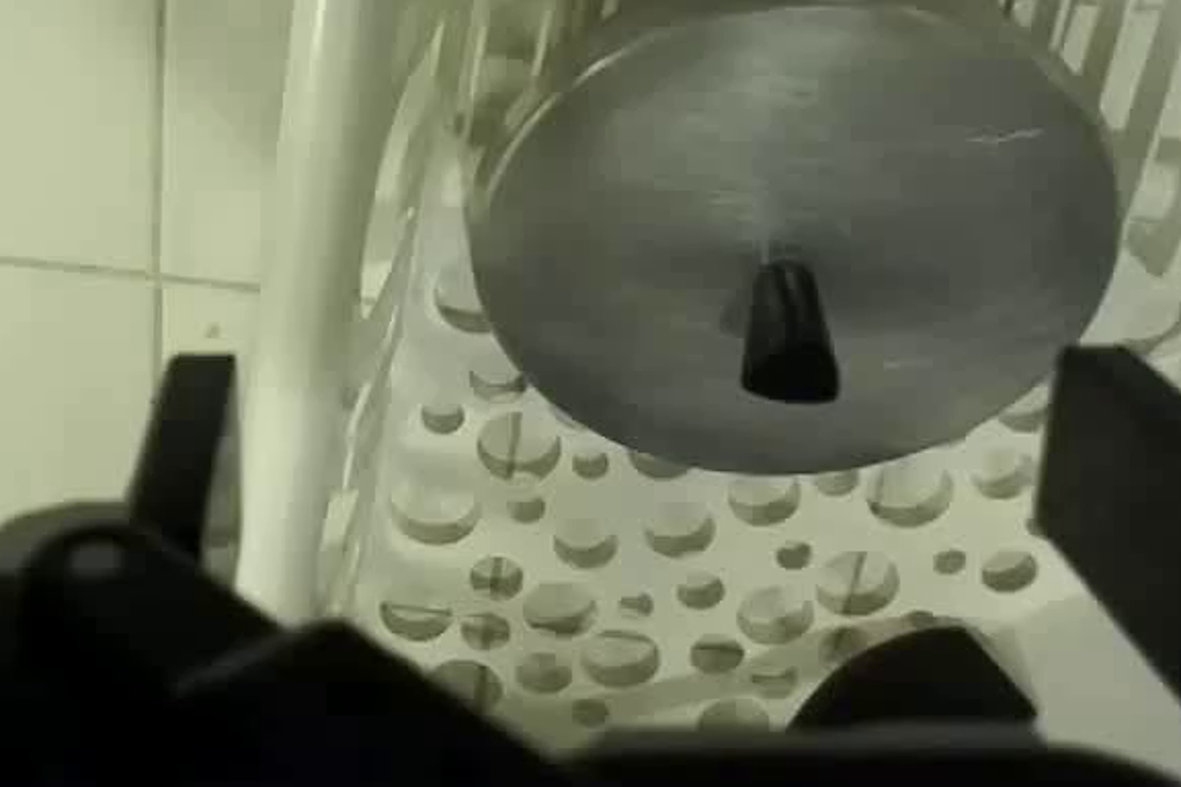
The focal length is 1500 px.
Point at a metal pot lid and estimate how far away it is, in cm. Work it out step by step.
Pixel: (800, 169)
Endpoints: (466, 219), (1120, 219)
Size in pixels = 1120 − 466 = 654 px
Real size ≈ 15.5 cm
Distance = focal length × real size / size in pixels = 1500 × 15.5 / 654 = 35.6 cm
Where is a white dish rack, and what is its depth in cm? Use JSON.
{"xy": [337, 87], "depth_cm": 30.4}
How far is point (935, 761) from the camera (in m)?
0.095
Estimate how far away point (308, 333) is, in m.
0.324
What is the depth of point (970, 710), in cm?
42.1
